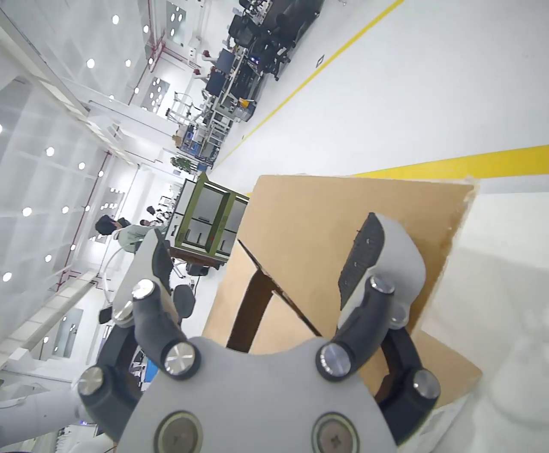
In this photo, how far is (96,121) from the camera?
5195 mm

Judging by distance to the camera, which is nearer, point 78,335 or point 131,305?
point 131,305

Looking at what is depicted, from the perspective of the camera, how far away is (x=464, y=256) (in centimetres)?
20.4

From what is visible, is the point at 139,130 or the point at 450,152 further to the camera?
the point at 139,130

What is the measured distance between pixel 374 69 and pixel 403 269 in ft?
5.958

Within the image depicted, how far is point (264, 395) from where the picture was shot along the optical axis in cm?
5.0

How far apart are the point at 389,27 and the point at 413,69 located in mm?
632

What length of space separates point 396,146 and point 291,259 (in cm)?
111.9

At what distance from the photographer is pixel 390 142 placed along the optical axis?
1060mm

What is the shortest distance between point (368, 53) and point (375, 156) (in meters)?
0.993

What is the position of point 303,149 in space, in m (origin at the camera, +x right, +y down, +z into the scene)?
(0.327, -0.629, 1.886)

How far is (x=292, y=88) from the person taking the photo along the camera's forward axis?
2617mm

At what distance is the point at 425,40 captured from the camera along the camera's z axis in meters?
1.043

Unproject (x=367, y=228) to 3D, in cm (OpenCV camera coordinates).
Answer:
(4.7, 0.5, 9.4)

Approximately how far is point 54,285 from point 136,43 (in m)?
7.057

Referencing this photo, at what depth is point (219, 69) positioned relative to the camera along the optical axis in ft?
11.626

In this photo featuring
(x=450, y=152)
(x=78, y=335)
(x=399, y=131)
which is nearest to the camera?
(x=450, y=152)

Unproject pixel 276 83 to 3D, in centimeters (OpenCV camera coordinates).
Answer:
(14.9, -222.1, 331.9)

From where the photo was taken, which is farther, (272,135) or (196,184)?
(272,135)

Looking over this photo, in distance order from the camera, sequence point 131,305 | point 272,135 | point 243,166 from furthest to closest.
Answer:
point 243,166
point 272,135
point 131,305

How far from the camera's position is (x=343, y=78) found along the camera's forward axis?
1665 millimetres

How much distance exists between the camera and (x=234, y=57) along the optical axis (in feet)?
11.525

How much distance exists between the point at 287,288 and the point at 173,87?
733.3 centimetres
